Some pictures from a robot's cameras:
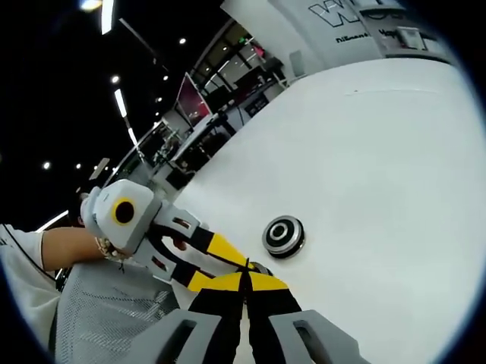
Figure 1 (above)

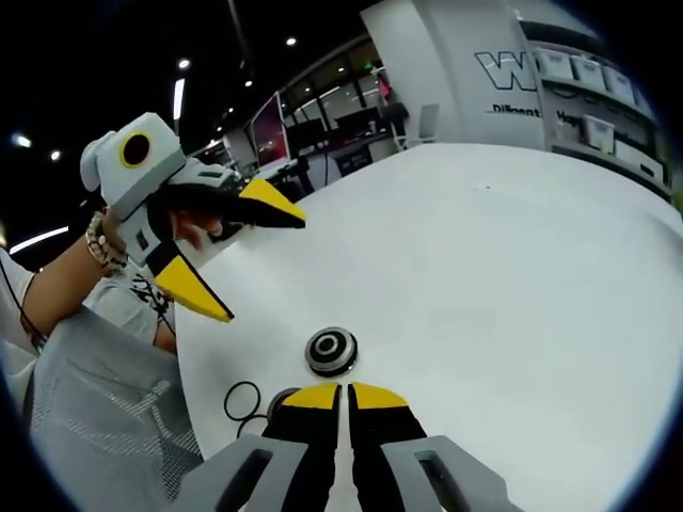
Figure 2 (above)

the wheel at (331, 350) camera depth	169 mm.
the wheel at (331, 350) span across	44 mm.
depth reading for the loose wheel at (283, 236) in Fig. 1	145 mm.
